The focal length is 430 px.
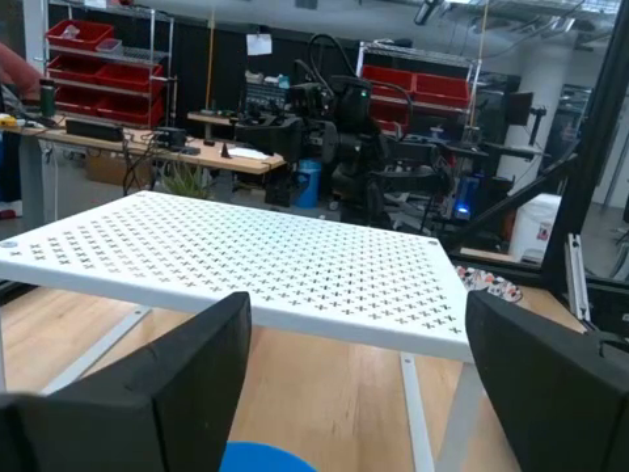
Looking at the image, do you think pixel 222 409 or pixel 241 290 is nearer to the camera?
pixel 222 409

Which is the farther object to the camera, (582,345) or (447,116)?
(447,116)

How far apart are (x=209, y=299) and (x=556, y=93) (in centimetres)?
402.7

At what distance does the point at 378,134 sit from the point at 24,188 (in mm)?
2406

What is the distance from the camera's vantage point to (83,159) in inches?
140.92

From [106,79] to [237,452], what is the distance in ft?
12.94

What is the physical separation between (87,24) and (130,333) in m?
3.94

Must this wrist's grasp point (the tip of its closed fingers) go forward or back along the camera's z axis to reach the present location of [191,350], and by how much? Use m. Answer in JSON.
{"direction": "back", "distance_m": 0.037}

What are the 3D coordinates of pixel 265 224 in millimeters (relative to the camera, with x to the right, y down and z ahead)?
(-45, -10, 392)

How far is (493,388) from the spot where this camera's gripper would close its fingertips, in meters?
0.04

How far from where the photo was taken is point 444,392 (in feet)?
1.34

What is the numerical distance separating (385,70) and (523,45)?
1180 millimetres

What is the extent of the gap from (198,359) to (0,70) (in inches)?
106.75

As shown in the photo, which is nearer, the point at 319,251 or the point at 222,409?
the point at 222,409

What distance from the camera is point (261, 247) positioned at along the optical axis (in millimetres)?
334

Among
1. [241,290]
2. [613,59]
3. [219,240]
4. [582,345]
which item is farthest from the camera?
[613,59]

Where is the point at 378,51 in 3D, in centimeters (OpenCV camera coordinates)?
(51.2, -148.2, 340.5)

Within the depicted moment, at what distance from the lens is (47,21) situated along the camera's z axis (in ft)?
11.69

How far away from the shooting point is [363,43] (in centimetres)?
338.9

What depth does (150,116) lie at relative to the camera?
11.743ft

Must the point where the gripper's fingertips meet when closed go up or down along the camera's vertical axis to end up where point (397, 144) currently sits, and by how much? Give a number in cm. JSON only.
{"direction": "up", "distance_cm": 19.1}

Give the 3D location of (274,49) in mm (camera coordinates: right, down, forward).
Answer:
(-324, -1515, 3453)

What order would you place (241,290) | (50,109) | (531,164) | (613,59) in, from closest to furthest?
(241,290)
(613,59)
(50,109)
(531,164)

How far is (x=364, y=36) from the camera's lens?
3.50 m

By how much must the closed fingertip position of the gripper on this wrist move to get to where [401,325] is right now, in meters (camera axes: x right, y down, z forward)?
(0.037, 0.031, 0.131)

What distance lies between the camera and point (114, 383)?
6.1 centimetres

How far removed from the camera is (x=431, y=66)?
3429 millimetres
